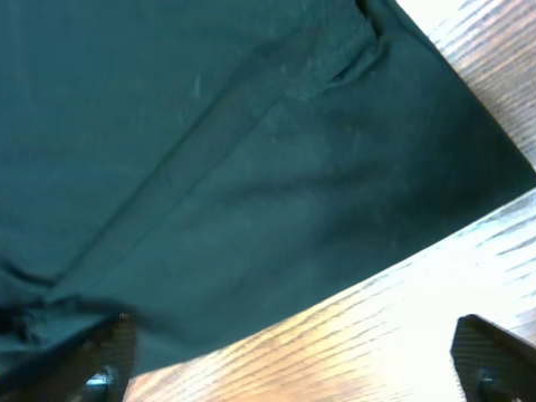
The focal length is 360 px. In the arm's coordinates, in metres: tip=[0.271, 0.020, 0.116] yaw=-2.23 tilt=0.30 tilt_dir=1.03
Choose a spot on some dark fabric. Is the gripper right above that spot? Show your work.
Dark fabric: pixel (211, 154)
Going straight down, the gripper lands at: (362, 166)
Error right in the picture ~ -0.095 m
Error up in the picture ~ -0.004 m
Picture right, in the arm's axes = (cos(yaw), sin(yaw)) = (cos(-2.23), sin(-2.23)) = (-0.612, -0.790)
Picture up, in the arm's axes = (-sin(yaw), cos(yaw)) = (0.790, -0.612)
Move = error right * picture right + error up * picture up = -0.095 * (-0.612, -0.790) + (-0.004) * (0.790, -0.612) = (0.055, 0.077) m
New position = tip + move = (0.271, 0.020) + (0.055, 0.077) = (0.326, 0.097) m
Length of the move = sqrt(0.055**2 + 0.077**2) = 0.095 m
Lined up (within 0.02 m)? 0.095 >= 0.02, so no
